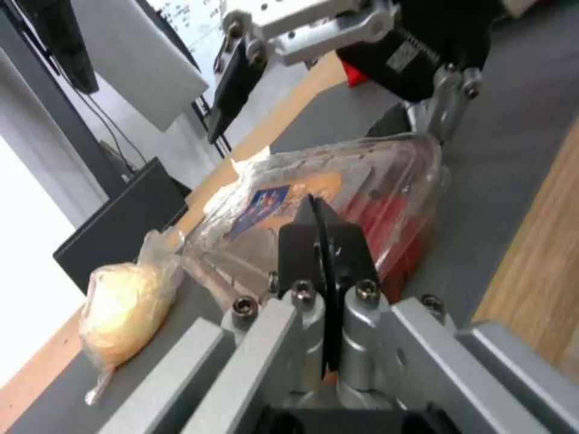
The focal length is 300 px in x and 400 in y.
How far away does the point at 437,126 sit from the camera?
14.7 cm

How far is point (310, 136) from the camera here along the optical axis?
1.230 ft

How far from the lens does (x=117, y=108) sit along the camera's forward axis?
8.249 ft

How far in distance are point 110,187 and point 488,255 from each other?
2.681ft

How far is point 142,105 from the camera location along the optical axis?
1.741 meters

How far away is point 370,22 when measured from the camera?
3.86 inches

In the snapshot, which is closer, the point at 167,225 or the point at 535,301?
the point at 535,301

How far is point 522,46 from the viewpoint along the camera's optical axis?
19.9cm

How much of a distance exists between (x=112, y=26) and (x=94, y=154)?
3.208ft

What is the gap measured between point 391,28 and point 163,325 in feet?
0.831

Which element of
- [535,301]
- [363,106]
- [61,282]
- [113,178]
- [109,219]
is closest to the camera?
[535,301]

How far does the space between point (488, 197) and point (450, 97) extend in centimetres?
4.1

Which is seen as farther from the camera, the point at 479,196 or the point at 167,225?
the point at 167,225

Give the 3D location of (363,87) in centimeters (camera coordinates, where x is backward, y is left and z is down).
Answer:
(-37.2, -9.5, -12.6)

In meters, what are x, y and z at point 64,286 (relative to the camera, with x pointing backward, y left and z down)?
(-0.591, 0.460, 0.103)

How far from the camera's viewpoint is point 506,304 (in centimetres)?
10.4

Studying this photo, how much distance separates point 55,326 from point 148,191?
31.7cm

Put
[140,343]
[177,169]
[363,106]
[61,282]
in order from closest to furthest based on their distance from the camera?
[140,343] → [363,106] → [61,282] → [177,169]

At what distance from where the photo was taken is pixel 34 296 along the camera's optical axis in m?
0.571

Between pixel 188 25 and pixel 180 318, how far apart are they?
2.794 m

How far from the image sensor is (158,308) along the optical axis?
0.848 ft

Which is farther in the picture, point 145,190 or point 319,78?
point 319,78

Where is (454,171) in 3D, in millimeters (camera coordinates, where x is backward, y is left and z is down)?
(-163, -93, -20)
